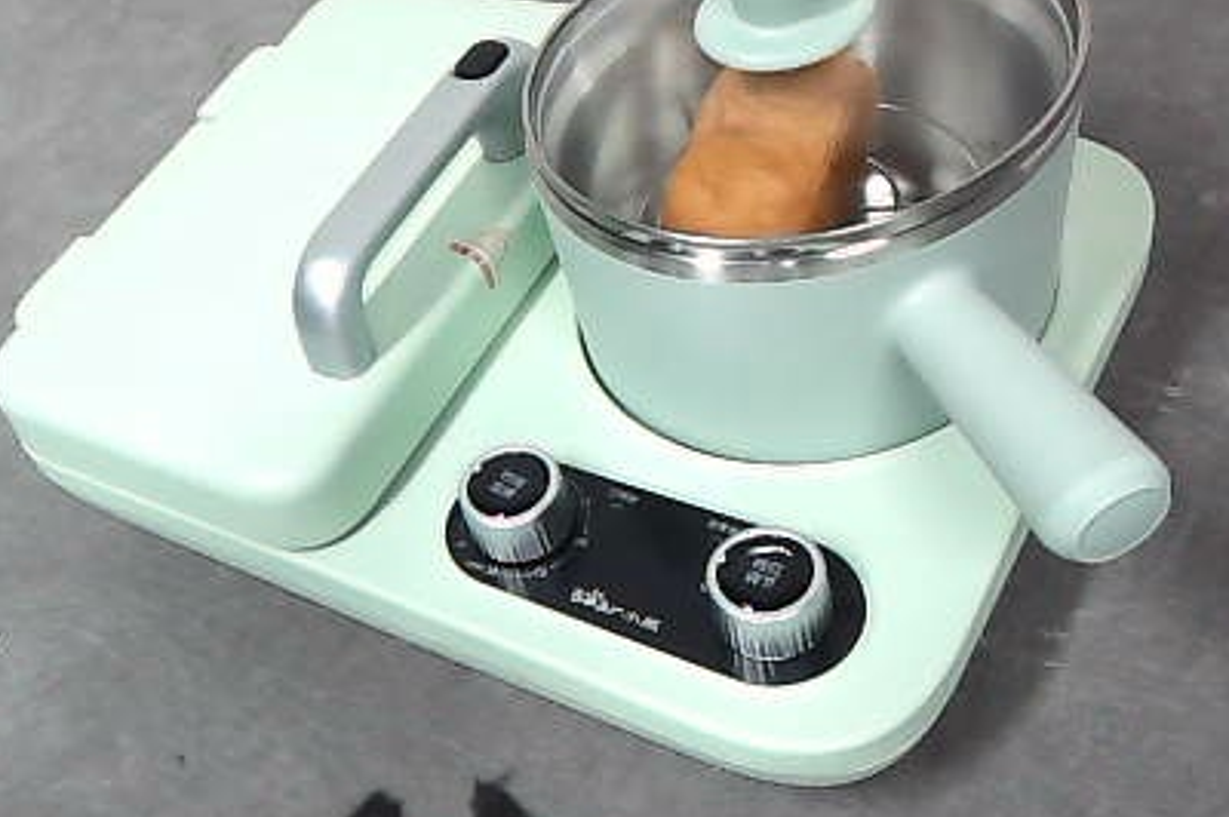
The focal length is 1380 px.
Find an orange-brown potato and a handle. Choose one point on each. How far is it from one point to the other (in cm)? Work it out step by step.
Orange-brown potato: pixel (769, 164), depth ≈ 39.2 cm
Handle: pixel (471, 102), depth ≈ 46.1 cm
Gap in the image plane ≈ 9.0 cm
Depth gap = 46.1 - 39.2 = 6.9 cm
Straight-line distance = sqrt(gap in the image plane^2 + depth gap^2) = sqrt(9.0^2 + 6.9^2) = 11.3 cm
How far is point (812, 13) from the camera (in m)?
0.371
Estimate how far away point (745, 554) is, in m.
0.389
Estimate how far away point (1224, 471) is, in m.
0.442
